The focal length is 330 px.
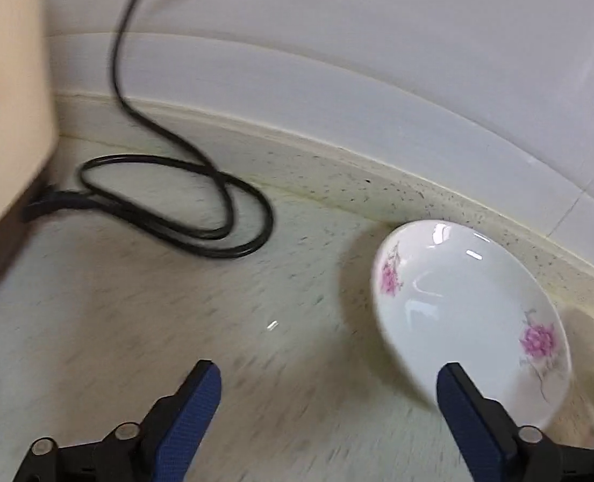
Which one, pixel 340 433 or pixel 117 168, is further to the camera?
pixel 117 168

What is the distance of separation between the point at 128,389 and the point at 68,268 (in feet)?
0.251

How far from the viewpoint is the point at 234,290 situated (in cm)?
16.0

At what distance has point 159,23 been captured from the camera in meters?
0.169

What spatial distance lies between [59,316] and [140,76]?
0.164 metres

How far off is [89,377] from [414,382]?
13.9 centimetres

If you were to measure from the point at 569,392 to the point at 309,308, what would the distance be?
0.191 metres

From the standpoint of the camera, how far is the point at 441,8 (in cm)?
13.4

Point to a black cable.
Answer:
[183, 207]

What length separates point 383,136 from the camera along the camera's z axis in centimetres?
19.2

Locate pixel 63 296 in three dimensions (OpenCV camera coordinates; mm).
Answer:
(-117, 23, 134)

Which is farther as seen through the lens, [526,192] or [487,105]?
[526,192]

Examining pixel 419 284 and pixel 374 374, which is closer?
pixel 374 374

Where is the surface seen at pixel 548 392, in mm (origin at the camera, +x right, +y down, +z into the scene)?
(153, 90, 144)

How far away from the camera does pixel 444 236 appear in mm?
190

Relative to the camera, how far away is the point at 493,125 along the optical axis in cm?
16.7

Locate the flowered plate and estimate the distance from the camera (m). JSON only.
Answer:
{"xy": [468, 314], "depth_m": 0.182}

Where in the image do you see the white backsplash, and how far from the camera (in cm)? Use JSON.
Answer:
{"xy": [441, 67], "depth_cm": 15.6}

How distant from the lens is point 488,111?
6.41 inches

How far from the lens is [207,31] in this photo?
170mm
